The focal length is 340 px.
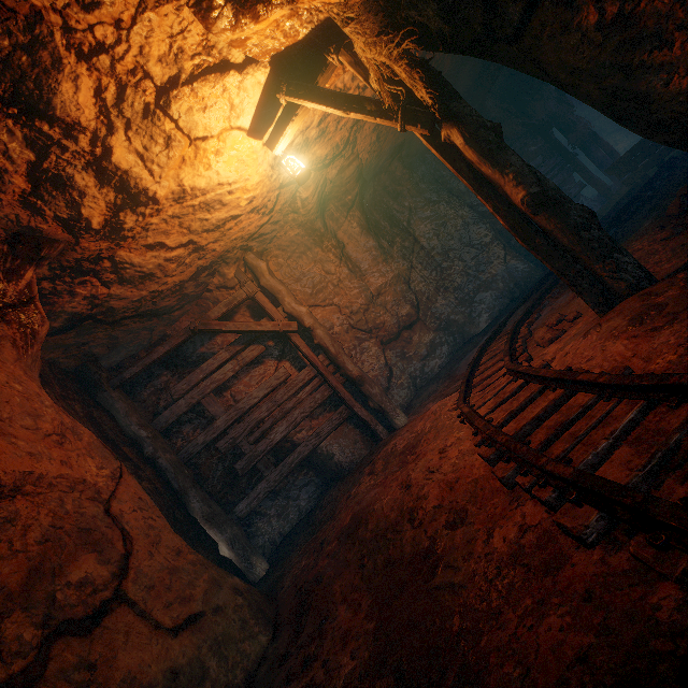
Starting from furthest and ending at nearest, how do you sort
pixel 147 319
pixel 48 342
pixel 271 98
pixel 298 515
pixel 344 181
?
pixel 344 181 → pixel 298 515 → pixel 147 319 → pixel 48 342 → pixel 271 98

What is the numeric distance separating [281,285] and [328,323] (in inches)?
53.4

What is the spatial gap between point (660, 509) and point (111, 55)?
4.57 meters

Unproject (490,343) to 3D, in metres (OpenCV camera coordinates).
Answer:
(2.57, -0.01, 6.03)

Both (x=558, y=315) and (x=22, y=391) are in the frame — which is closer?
(x=22, y=391)

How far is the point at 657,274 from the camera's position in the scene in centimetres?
354

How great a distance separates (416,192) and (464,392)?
6.42 metres

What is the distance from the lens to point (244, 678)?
2.88 metres

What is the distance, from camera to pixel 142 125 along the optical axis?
337cm

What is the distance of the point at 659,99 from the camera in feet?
8.77

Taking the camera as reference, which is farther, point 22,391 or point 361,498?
point 361,498

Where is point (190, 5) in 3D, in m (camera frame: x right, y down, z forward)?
(-1.30, -2.86, 2.91)

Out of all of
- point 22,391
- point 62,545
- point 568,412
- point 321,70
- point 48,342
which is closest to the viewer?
point 568,412

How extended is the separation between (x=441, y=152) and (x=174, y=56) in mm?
2676

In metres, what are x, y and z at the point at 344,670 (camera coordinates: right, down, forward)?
(0.00, 2.08, 2.20)

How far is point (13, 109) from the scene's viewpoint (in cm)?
266

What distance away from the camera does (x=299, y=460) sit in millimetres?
6223

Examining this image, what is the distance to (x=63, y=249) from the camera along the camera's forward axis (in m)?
3.90

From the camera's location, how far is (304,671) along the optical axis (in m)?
2.46

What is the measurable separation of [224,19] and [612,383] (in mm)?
4273

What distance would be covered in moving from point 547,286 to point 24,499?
7093mm

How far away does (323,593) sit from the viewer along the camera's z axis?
3207mm

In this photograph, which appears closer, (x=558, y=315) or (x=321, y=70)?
(x=321, y=70)
